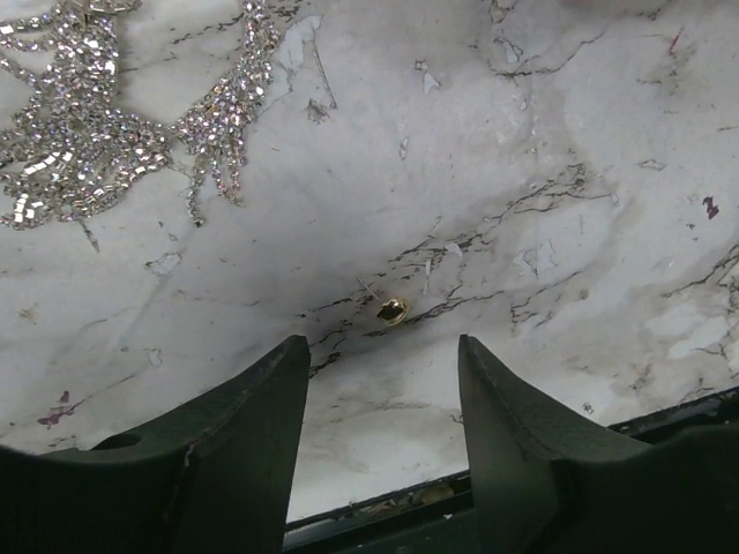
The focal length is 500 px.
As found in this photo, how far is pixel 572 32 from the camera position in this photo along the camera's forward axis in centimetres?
13.1

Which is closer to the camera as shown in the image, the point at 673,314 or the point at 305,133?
the point at 305,133

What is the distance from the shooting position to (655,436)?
0.21 metres

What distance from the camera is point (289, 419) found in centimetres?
12.0

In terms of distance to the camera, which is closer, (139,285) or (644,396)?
(139,285)

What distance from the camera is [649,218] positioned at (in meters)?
0.16

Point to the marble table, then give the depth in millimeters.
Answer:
(604,174), 152 millimeters

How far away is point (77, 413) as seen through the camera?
15.5 cm

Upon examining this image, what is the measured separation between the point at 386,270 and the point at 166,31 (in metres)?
0.08

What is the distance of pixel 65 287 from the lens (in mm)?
137

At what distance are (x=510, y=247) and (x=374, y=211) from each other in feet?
0.15

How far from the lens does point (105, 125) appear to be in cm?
12.2

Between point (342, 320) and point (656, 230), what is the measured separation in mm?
112

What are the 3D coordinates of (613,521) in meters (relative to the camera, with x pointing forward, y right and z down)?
(0.046, 0.024, 0.024)

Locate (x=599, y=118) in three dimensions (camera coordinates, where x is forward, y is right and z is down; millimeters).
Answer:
(144, 68, -47)

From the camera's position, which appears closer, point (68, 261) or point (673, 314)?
point (68, 261)

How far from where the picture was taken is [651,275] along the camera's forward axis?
0.568ft

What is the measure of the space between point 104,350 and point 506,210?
0.12 metres
